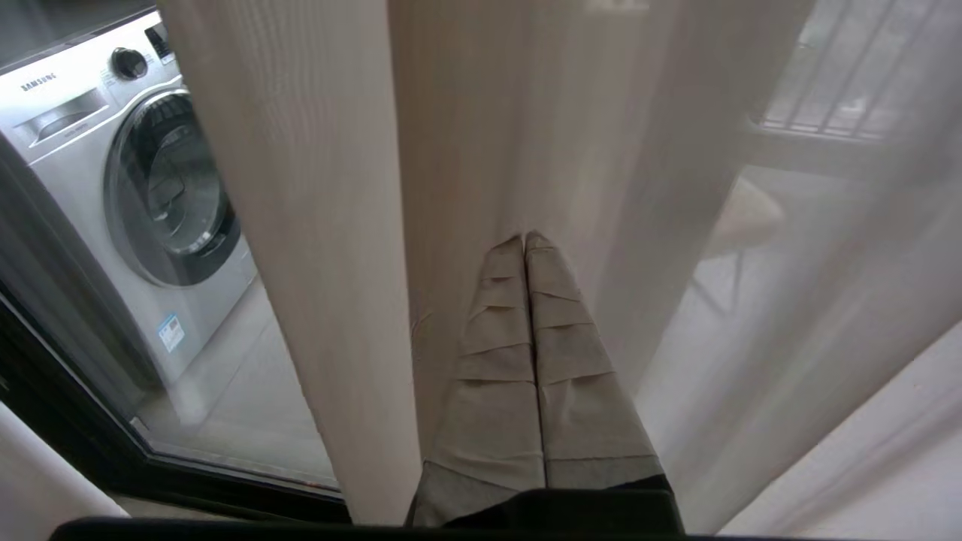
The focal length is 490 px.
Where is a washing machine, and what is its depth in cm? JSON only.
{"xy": [98, 121], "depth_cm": 93.4}
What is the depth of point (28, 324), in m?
0.778
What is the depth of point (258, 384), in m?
1.311
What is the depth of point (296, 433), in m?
1.217
